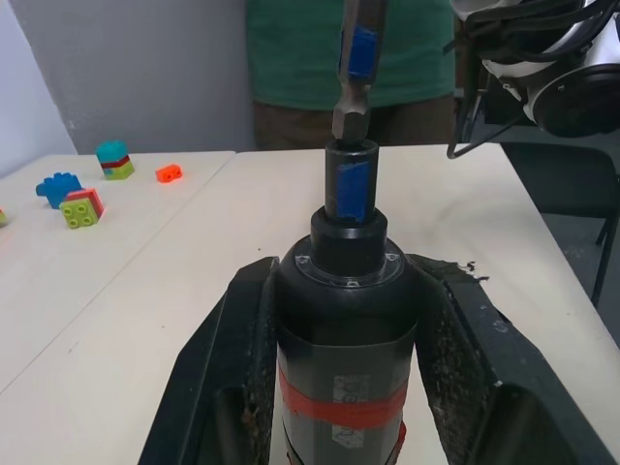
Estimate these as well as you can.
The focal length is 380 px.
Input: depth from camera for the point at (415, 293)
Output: 7.9 cm
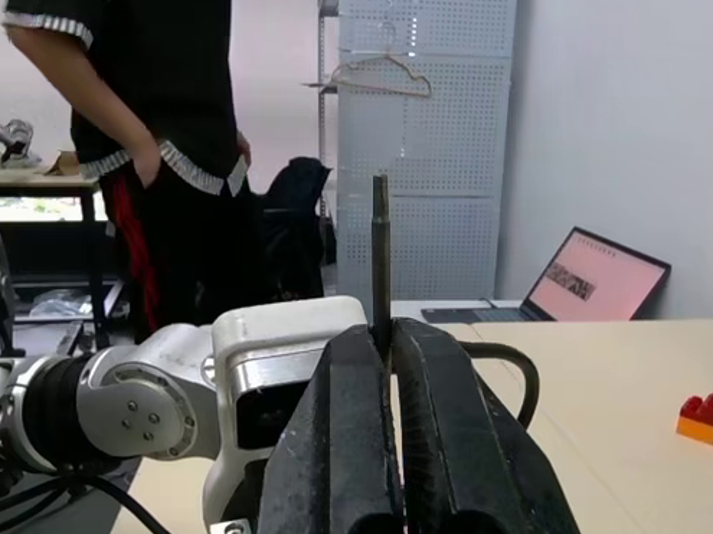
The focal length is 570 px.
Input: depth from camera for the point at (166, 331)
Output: 28.7 cm
